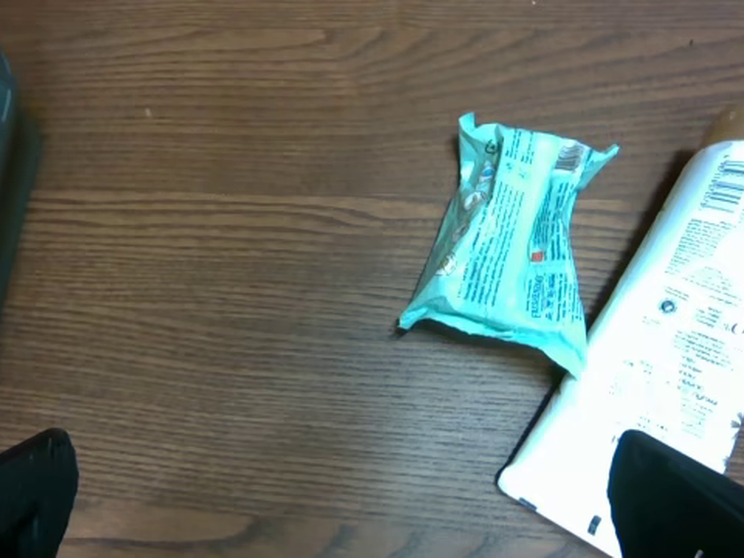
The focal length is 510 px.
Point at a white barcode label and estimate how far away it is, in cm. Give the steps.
Location: (733, 172)
Endpoints: (717, 210), (739, 162)
Apparent size = √((739 - 717)² + (210 - 162)²) = 53 px
Real size ≈ 2.3 cm
Depth = focal length × real size / apparent size = 510 × 2.3 / 53 = 22.1 cm
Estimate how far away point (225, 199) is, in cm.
27.7
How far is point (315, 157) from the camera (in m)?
0.28
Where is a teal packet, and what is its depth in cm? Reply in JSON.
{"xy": [496, 289], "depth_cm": 21.9}
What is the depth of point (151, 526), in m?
0.22
